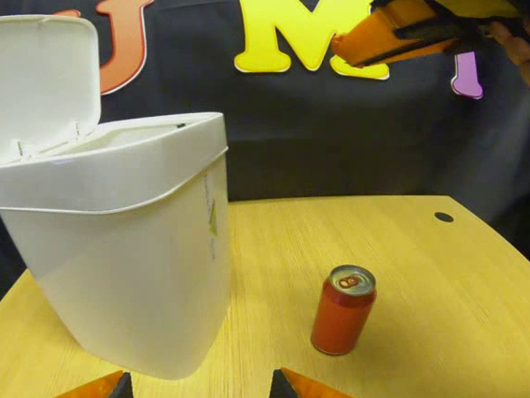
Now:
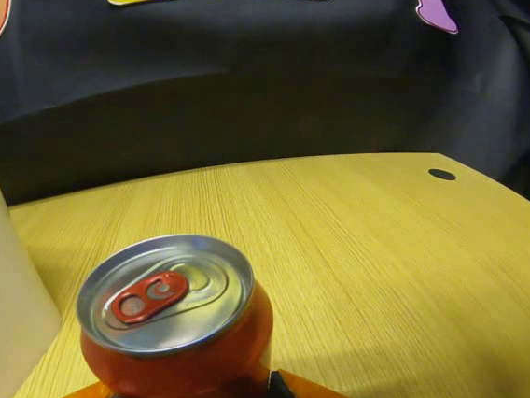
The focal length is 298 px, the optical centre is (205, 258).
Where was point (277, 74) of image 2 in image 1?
[340, 139]
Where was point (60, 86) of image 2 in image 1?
hidden
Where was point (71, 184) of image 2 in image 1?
hidden
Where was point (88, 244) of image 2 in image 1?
hidden
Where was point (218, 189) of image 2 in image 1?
[296, 218]
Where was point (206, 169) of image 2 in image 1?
[283, 200]
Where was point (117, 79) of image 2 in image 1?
[234, 132]
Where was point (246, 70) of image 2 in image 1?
[321, 135]
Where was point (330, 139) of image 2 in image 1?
[368, 185]
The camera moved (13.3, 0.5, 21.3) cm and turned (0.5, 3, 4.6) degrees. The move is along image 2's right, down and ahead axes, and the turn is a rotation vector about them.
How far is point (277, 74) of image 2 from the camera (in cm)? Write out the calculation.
Same point in image 1: (340, 139)
Lens distortion: too large to triangulate
Depth by eye ~ 36.4 cm
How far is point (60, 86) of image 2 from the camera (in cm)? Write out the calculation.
Same point in image 1: hidden, so can't triangulate
Depth by eye ~ 33.4 cm
